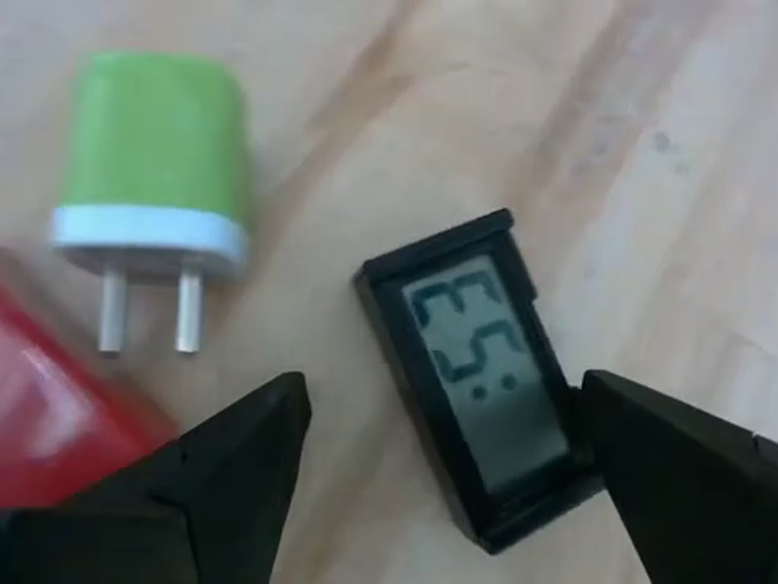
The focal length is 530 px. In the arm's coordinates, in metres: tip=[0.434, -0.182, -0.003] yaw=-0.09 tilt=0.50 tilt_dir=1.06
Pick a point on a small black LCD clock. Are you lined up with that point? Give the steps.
Small black LCD clock: pixel (483, 390)
Spot straight below the gripper: (438, 389)
Offset right in the image: about 0.007 m
Offset up in the image: about 0.000 m
Image right, in the arm's axes = (cos(yaw), sin(yaw)) = (cos(-0.09), sin(-0.09)) = (0.996, -0.090)
Image up, in the arm's axes = (-sin(yaw), cos(yaw)) = (0.090, 0.996)
Move = offset right * image right + offset up * image up = 0.007 * (0.996, -0.090) + 0.000 * (0.090, 0.996) = (0.007, -0.001) m
New position = tip + move = (0.434, -0.182) + (0.007, -0.001) = (0.441, -0.183) m
Distance to move = sqrt(0.007^2 + (-0.001)^2) = 0.007 m
Lined up (within 0.02 m)? 0.007 < 0.02, so yes
